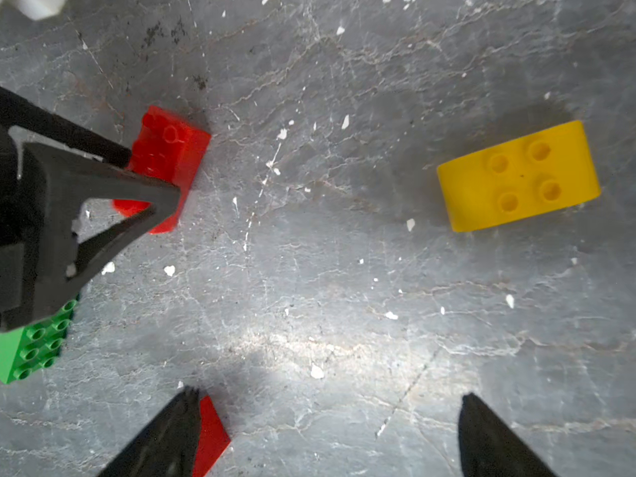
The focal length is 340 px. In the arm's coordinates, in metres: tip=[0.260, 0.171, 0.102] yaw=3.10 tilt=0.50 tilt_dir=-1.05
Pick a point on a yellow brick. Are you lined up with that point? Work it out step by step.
Yellow brick: at (529, 176)
Spot straight below the gripper: (382, 308)
Error right in the picture ~ 0.065 m
Error up in the picture ~ 0.065 m
Picture right, in the arm's axes = (cos(yaw), sin(yaw)) = (cos(3.10), sin(3.10)) = (-0.999, 0.042)
Picture up, in the arm's axes = (-sin(yaw), cos(yaw)) = (-0.042, -0.999)
Move = error right * picture right + error up * picture up = 0.065 * (-0.999, 0.042) + 0.065 * (-0.042, -0.999) = (-0.068, -0.062) m
Goal = tip + move = (0.260, 0.171) + (-0.068, -0.062) = (0.192, 0.109) m
Length of the move = sqrt((-0.068)**2 + (-0.062)**2) = 0.092 m
Lined up (within 0.02 m)? 0.092 >= 0.02, so no
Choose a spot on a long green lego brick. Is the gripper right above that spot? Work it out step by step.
Long green lego brick: at (28, 346)
Spot straight below the gripper: (382, 308)
Error right in the picture ~ -0.233 m
Error up in the picture ~ -0.038 m
Picture right, in the arm's axes = (cos(yaw), sin(yaw)) = (cos(3.10), sin(3.10)) = (-0.999, 0.042)
Picture up, in the arm's axes = (-sin(yaw), cos(yaw)) = (-0.042, -0.999)
Move = error right * picture right + error up * picture up = -0.233 * (-0.999, 0.042) + (-0.038) * (-0.042, -0.999) = (0.234, 0.028) m
Goal = tip + move = (0.260, 0.171) + (0.234, 0.028) = (0.494, 0.199) m
Length of the move = sqrt(0.234**2 + 0.028**2) = 0.236 m
Lined up (within 0.02 m)? 0.236 >= 0.02, so no
